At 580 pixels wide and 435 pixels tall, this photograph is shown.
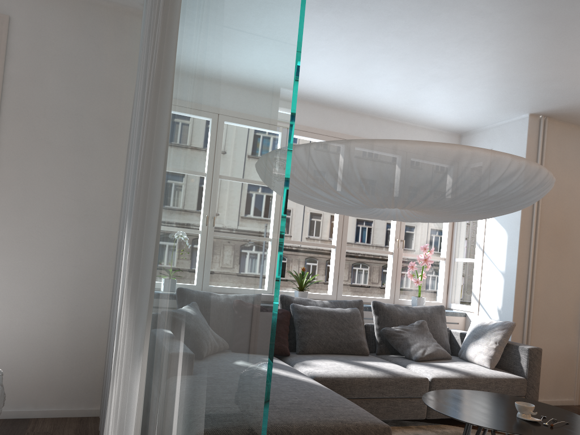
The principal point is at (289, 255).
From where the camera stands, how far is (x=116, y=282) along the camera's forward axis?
114 inches

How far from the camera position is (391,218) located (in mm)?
2826

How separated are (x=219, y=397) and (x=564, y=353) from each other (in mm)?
4931

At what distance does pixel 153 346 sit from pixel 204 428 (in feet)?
3.38

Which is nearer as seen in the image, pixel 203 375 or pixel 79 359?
pixel 203 375

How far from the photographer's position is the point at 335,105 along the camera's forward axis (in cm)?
504

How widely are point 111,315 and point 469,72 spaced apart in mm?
3223

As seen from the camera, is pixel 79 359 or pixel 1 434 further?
pixel 79 359

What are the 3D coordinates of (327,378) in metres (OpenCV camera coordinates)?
(0.26, 0.83, 3.40)

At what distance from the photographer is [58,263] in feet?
10.8

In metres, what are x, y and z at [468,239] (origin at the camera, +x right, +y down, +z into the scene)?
(19.89, -1.77, 55.92)

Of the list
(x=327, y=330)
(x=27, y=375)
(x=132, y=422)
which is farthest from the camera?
(x=327, y=330)

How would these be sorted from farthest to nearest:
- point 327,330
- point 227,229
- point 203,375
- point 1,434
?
point 327,330, point 1,434, point 203,375, point 227,229

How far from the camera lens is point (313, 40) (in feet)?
12.0

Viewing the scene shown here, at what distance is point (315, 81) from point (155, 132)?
2.97m

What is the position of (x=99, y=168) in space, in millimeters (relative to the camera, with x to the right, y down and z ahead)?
(-1285, -584, 3377)

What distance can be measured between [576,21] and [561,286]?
273 centimetres

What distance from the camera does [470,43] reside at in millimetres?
3486

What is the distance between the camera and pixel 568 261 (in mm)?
4996

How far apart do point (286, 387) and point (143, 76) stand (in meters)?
1.81

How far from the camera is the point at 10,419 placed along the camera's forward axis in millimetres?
3179

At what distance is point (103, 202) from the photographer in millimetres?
3389

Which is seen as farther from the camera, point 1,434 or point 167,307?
point 1,434
